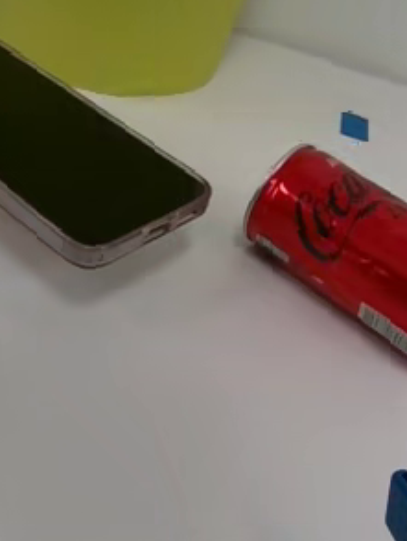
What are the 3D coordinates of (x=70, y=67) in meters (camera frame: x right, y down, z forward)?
(-0.078, -0.120, 0.424)

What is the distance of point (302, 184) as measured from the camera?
0.319 m

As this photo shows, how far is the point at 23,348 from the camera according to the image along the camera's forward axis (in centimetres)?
26.2

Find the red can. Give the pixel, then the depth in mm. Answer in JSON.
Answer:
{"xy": [376, 254], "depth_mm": 304}

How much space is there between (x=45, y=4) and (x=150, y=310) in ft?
0.685

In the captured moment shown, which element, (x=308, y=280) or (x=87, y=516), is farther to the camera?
(x=308, y=280)

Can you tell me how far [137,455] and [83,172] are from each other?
11.9 cm

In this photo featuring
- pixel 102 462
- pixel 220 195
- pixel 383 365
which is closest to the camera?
pixel 102 462

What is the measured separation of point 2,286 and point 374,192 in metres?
0.162

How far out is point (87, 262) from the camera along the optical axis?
0.857 feet

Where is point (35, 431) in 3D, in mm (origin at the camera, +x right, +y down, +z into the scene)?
(-56, 54, 236)

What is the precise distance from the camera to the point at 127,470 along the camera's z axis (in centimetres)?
23.6

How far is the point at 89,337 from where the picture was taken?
27.6cm

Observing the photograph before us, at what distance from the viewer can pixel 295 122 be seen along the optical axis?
47.8 centimetres

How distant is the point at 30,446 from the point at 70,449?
0.014 metres

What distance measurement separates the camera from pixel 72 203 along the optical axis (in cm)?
27.6

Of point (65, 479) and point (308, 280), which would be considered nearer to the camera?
point (65, 479)

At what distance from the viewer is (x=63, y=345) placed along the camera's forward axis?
27.0 centimetres
